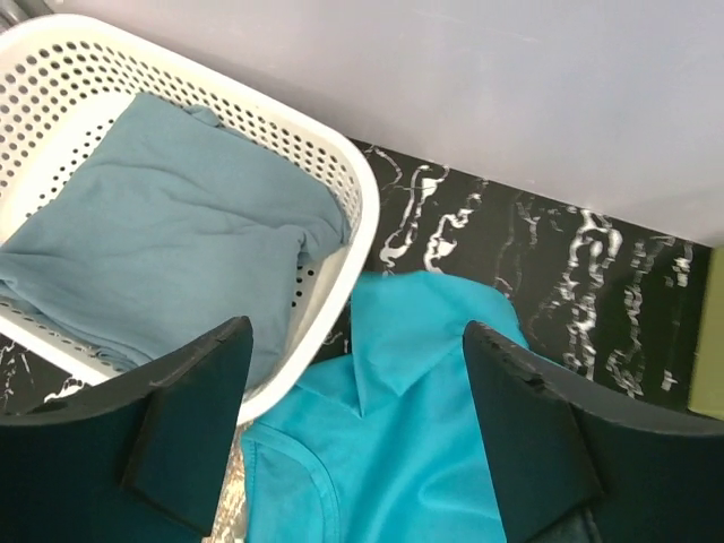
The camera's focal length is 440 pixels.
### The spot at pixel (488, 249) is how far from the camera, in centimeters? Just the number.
40.2

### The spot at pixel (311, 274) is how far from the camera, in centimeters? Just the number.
38.6

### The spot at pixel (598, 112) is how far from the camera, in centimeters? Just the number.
29.1

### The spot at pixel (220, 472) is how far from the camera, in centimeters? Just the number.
11.9

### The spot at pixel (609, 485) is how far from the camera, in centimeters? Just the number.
6.4

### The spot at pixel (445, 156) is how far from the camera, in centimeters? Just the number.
40.6

